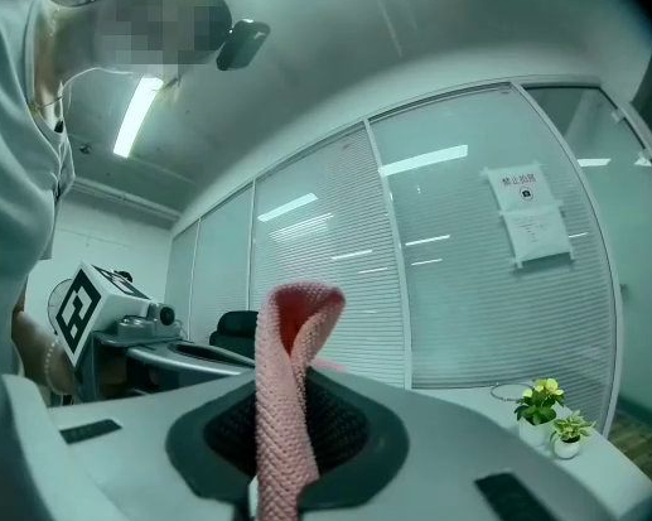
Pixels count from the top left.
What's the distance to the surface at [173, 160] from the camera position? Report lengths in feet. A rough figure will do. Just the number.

7

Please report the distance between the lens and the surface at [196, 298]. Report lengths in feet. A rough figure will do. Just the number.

6

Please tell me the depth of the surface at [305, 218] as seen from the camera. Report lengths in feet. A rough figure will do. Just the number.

4

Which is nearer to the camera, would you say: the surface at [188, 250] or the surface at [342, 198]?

surface at [342, 198]

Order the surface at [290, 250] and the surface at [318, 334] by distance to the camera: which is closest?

surface at [318, 334]

